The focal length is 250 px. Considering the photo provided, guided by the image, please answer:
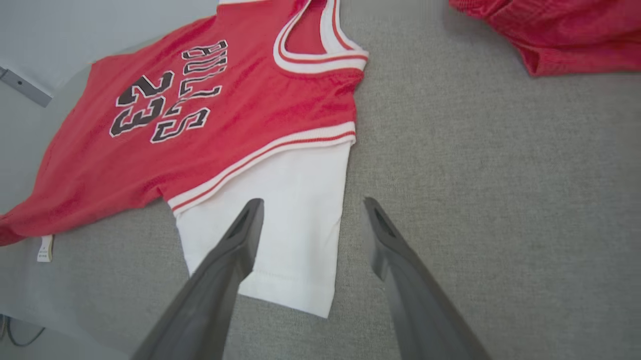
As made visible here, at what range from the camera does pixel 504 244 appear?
12.8cm

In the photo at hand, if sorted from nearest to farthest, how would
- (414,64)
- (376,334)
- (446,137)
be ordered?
(376,334), (446,137), (414,64)

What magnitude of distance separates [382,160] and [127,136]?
0.270 metres

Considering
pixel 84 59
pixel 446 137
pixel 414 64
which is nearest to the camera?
pixel 446 137

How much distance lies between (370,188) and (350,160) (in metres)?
0.025

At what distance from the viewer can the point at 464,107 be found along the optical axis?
0.166 meters

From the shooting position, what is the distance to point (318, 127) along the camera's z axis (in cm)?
18.8

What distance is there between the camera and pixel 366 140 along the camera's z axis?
6.95 inches

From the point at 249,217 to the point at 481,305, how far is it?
0.124 metres

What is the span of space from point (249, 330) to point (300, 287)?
46 millimetres

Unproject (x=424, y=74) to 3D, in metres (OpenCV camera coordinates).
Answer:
(0.080, -0.080, 0.187)

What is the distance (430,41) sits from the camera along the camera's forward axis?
200mm

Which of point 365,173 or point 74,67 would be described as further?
point 74,67

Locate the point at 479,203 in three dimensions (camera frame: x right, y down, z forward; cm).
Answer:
(9.2, 1.4, 14.0)

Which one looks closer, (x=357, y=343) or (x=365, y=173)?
(x=357, y=343)

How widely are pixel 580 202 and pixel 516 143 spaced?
4.5 centimetres

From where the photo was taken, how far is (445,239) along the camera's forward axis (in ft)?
0.454

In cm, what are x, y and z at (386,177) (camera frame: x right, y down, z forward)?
(4.4, -0.1, 16.3)

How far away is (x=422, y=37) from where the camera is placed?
0.205 m

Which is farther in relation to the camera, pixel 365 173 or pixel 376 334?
pixel 365 173

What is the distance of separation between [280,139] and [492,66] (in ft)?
0.538

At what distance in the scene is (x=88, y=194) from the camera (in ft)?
0.804

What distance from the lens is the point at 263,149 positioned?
0.635ft
